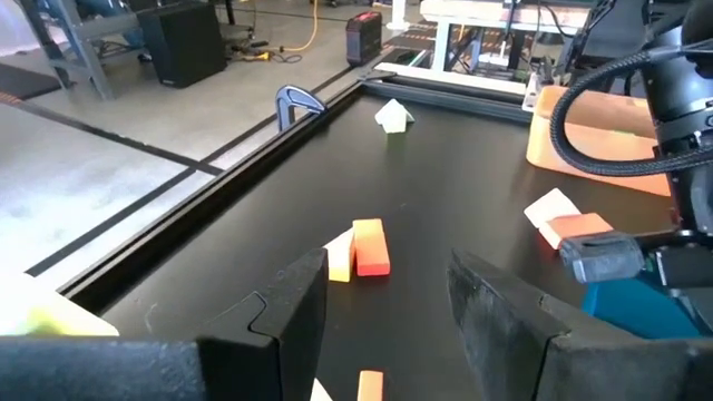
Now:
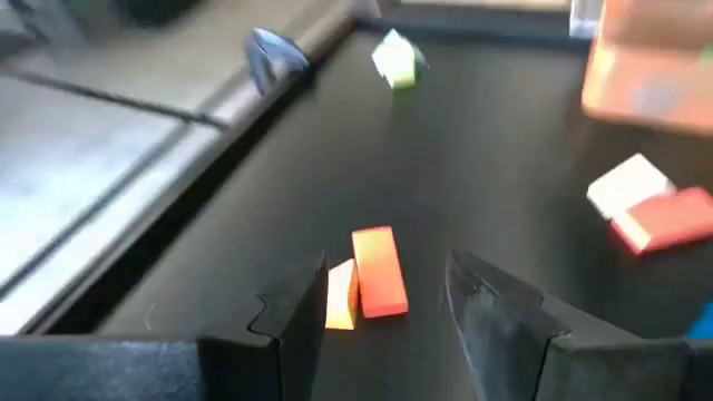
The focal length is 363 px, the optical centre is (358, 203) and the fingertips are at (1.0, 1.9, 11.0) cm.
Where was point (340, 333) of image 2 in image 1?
[339, 286]
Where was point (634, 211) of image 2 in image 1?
[551, 222]
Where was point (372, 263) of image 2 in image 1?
[366, 239]
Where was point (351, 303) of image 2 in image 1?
[349, 262]
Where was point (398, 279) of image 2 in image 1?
[384, 250]
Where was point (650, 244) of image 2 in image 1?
[561, 242]
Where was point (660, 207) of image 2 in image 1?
[568, 222]
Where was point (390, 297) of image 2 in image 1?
[377, 261]
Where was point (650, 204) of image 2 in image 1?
[561, 219]
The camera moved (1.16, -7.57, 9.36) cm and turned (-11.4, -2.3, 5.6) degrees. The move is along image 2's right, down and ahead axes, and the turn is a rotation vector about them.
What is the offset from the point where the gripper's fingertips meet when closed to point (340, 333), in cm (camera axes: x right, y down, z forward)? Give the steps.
In image 1: (339, 286)
Lens distortion: small
Corrected for the turn = (339, 286) rotated by (11.4, 2.3, -5.6) degrees = (358, 213)
Disparity in y = 213 - 333 = -120 px
Pixels from centre = 213 - 203 = 10 px
Depth = (focal length · move down - pixels from centre · move ahead) / disparity = (363 · (-7.57) - 10 · 9.36) / (-120) = (-2747.91 - 93.6) / (-120) = -2841.51 / (-120) = 23.7 cm
Right of the camera = (x - centre x) · depth / focal length = (340 - 358) · 23.7 / 363 = -1.2 cm
Down from the camera = (y - centre y) · depth / focal length = (333 - 203) · 23.7 / 363 = 8.5 cm
Offset = (right, down, depth) - fingertips = (-1.2, 8.5, 23.7) - (1.0, 1.9, 11.0) = (-2.2, 6.6, 12.7) cm
Between the fingers? no
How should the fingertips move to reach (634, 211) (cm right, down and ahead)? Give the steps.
In image 1: (551, 222)
Lens distortion: small
Corrected for the turn = (551, 222) rotated by (11.4, 2.3, -5.6) degrees = (571, 129)
Disparity in y = 129 - 211 = -82 px
Pixels from centre = 129 - 203 = -74 px
Depth = (focal length · move down - pixels from centre · move ahead) / disparity = (363 · (-7.57) - (-74) · 9.36) / (-82) = (-2747.91 - (-692.64)) / (-82) = -2055.27 / (-82) = 25.1 cm
Right of the camera ≈ 19.4 cm
Down from the camera ≈ 0.5 cm
Offset = (right, down, depth) - fingertips = (19.4, 0.5, 25.1) - (1.0, 1.9, 11.0) = (18.4, -1.4, 14.1) cm
Between the fingers? no
